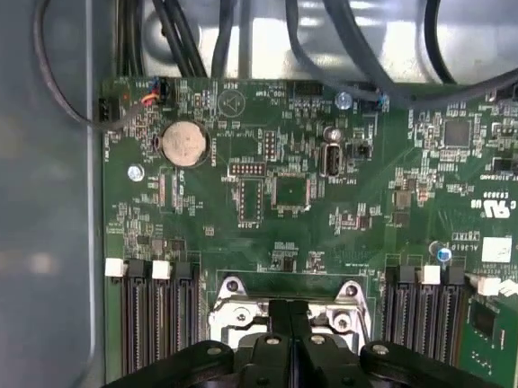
Q1. Any idea how wide the coin battery located at (184,144) is?
A1. 2.0 cm

Q2. What's the camera depth reading for the coin battery located at (184,144)?
A2. 15.8 cm

